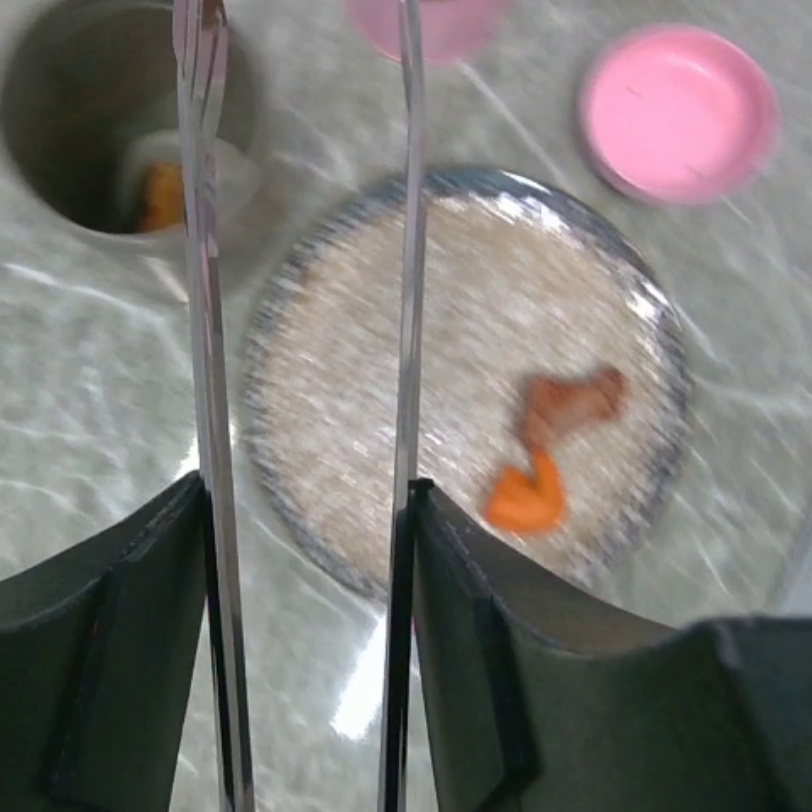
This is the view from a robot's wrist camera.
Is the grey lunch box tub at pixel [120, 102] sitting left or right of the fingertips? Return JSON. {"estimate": "left"}
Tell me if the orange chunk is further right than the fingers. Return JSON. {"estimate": true}
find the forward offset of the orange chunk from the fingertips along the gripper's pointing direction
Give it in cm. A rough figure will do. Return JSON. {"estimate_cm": 13}
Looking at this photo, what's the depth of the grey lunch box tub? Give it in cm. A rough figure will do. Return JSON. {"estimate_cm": 33}
